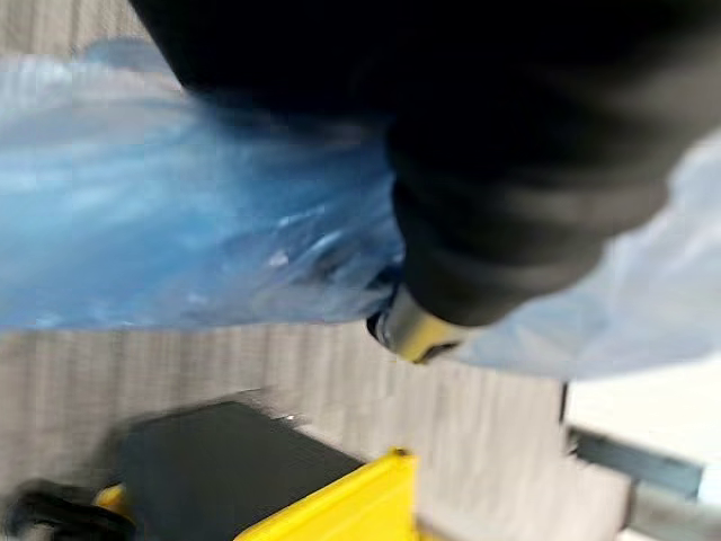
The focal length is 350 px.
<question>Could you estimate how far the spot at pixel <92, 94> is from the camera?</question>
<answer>About 8.9cm</answer>
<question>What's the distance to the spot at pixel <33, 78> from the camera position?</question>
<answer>About 8.9cm</answer>
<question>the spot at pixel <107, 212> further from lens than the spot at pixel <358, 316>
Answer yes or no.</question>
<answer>No</answer>
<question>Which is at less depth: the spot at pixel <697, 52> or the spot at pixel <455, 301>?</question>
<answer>The spot at pixel <697, 52></answer>
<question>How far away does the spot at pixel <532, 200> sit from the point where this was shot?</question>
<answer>About 4.4cm</answer>
